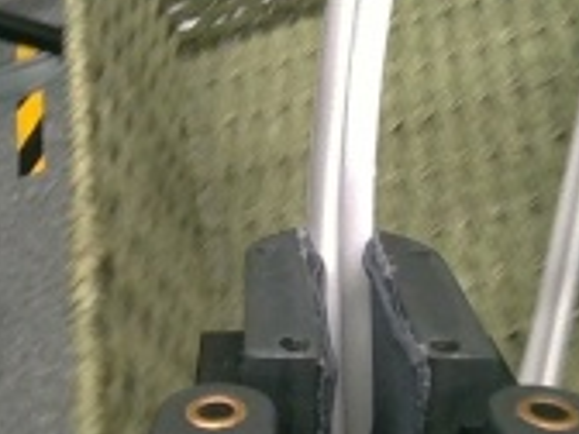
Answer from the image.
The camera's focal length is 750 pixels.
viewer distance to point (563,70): 31 cm
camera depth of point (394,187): 30 cm
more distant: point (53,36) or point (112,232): Point (53,36)
